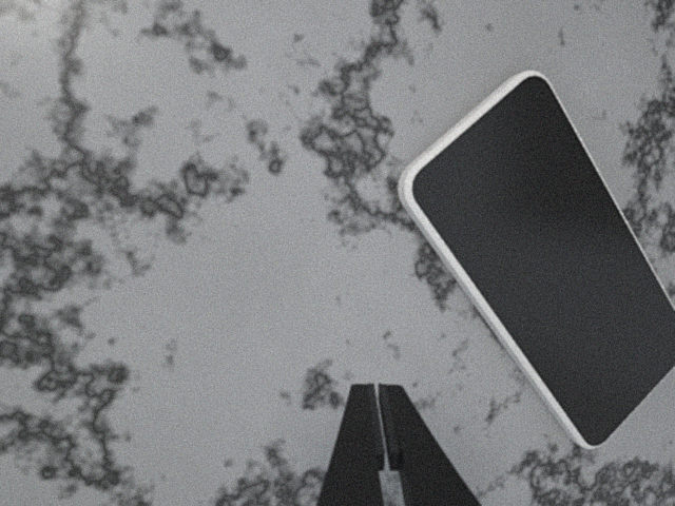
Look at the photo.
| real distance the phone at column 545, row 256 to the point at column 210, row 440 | 13.5 cm |
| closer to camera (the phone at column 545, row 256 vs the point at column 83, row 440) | The point at column 83, row 440 |
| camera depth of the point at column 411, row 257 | 16.9 cm |
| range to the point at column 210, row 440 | 15.5 cm |
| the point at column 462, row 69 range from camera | 16.6 cm |
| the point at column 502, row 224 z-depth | 16.9 cm |
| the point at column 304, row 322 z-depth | 16.0 cm |
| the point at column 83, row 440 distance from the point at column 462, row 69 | 17.3 cm |
